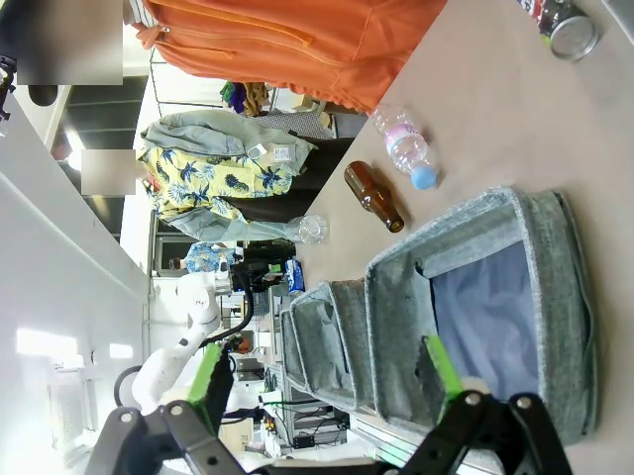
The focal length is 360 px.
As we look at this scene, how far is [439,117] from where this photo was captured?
44.5 cm

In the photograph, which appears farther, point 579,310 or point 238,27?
point 238,27

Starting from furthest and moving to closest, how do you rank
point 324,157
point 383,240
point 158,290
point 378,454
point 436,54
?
point 158,290 → point 324,157 → point 378,454 → point 383,240 → point 436,54

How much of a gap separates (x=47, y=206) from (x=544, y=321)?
3328 millimetres

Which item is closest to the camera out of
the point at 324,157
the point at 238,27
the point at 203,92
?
the point at 238,27

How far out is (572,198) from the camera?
251 mm

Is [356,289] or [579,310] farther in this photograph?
[356,289]

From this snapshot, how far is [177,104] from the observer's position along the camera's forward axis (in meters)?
4.740

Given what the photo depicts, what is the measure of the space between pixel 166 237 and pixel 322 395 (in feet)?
17.502

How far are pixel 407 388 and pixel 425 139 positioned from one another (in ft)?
1.153

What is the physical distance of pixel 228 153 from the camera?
120.4 centimetres

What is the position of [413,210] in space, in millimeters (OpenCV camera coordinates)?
(145, -51, 520)

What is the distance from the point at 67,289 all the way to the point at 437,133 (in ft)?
11.122

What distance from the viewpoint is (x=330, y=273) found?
0.917m

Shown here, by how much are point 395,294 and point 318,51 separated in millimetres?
409

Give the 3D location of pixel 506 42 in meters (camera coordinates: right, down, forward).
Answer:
(0.205, -0.219, 0.303)

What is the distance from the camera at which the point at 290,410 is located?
7.164ft

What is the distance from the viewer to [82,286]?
3042 mm

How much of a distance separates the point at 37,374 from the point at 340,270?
2573mm

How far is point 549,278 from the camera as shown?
0.683 ft

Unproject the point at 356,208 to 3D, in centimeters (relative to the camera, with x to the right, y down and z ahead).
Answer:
(8.2, -7.6, 74.5)

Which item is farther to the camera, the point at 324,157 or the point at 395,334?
the point at 324,157

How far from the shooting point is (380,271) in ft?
1.580
